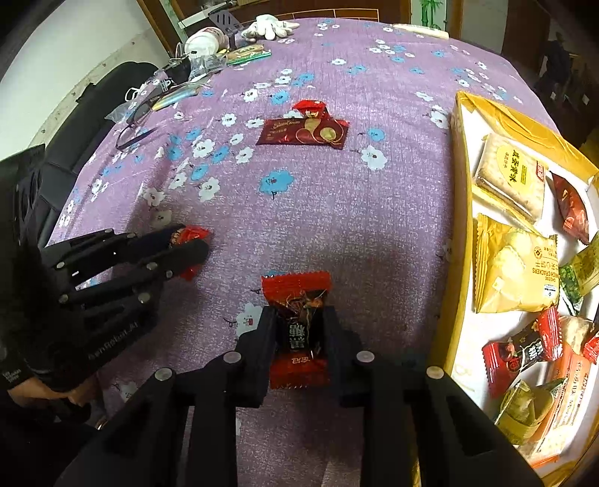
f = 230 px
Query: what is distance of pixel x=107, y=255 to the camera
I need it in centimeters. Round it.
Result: 13 centimeters
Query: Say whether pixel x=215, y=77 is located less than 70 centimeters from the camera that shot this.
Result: Yes
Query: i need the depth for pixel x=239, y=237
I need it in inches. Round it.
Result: 7 inches
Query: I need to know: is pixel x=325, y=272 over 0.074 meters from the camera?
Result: Yes
